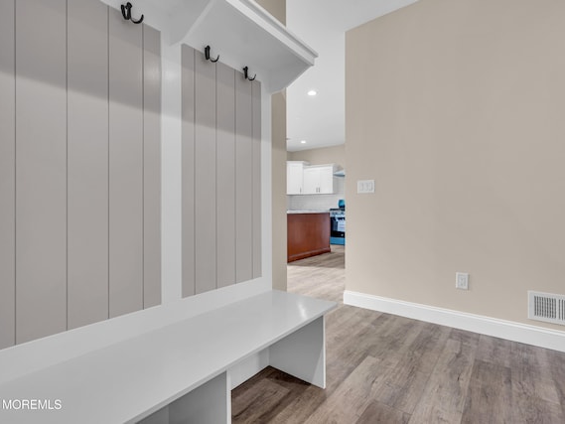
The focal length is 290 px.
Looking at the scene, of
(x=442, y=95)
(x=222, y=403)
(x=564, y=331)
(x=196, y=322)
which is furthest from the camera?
(x=442, y=95)

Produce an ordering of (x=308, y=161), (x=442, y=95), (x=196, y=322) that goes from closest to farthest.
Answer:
(x=196, y=322), (x=442, y=95), (x=308, y=161)

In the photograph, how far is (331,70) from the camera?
12.1ft

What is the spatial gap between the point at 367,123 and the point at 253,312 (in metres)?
2.11

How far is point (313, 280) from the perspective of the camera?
3.71 m

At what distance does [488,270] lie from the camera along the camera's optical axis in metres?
2.12

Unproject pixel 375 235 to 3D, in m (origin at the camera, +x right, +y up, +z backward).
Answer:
(0.85, -0.22, -2.65)

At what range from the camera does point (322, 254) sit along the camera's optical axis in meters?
5.87

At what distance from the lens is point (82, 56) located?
2.94 feet

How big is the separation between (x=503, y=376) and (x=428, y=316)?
2.56 ft

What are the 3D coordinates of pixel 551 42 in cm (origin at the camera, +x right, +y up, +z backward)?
(175, 110, -190)

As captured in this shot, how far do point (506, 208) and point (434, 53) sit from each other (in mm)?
1338

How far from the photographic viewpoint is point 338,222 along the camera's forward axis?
7.31 metres

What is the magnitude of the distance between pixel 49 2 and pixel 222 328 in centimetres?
118

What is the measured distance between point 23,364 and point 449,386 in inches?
69.6

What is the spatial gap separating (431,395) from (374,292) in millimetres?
1249

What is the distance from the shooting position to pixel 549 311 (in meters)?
1.91

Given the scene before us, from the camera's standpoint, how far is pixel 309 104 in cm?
488

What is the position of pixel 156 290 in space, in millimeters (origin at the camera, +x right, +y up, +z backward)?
(-478, -297, -1088)

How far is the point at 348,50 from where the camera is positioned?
9.24 ft

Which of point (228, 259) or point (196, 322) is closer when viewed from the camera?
point (196, 322)

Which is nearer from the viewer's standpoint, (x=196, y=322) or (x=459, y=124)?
(x=196, y=322)

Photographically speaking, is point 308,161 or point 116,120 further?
point 308,161
